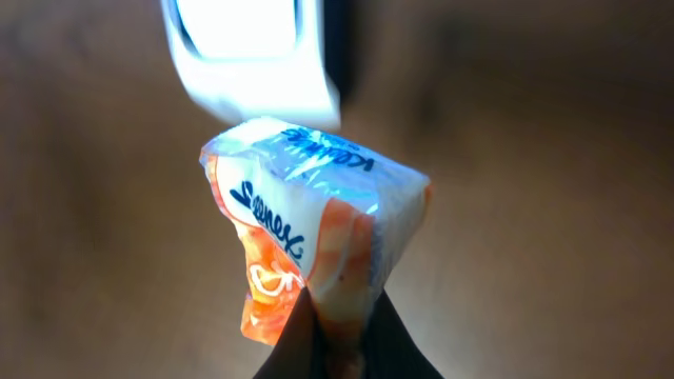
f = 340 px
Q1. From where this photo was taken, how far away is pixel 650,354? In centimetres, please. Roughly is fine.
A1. About 17 centimetres.

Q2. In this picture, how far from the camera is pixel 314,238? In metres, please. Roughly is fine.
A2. About 0.07 metres.

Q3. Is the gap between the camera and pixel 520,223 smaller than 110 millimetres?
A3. No.

